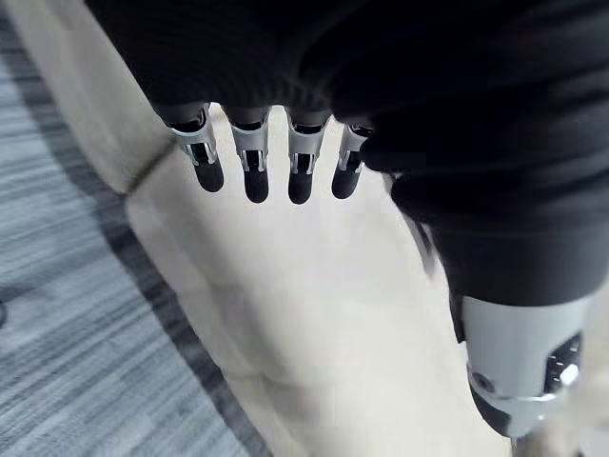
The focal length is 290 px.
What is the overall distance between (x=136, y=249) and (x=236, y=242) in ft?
1.021

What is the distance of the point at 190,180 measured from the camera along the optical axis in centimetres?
36.0

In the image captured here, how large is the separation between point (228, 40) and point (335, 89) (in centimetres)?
2.4

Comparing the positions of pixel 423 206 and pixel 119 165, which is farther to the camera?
pixel 119 165

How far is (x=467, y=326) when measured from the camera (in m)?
0.062

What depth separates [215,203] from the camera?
359 mm

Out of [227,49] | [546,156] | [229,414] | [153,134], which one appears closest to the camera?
[546,156]

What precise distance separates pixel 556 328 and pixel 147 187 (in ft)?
1.635

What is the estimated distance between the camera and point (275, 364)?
17.55 inches

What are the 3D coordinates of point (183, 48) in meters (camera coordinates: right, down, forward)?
(-0.028, -0.042, 0.064)

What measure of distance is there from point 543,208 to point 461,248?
0.56 inches

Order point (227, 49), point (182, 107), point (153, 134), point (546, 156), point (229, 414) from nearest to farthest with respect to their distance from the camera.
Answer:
1. point (546, 156)
2. point (227, 49)
3. point (182, 107)
4. point (153, 134)
5. point (229, 414)

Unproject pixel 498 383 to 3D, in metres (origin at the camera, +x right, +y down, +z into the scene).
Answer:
(0.039, 0.031, 0.061)

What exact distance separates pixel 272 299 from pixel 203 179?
26.5 centimetres

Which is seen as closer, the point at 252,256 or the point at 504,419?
the point at 504,419

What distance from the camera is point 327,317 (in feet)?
1.318

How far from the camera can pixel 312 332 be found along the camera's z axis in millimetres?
405

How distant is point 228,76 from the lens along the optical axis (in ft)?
0.238

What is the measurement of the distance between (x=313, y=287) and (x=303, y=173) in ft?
0.825

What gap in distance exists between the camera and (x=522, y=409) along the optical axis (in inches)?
2.38

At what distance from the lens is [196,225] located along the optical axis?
393 mm

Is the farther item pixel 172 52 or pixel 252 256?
pixel 252 256

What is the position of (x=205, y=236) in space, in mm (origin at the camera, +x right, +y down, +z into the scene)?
(-146, -1, 395)
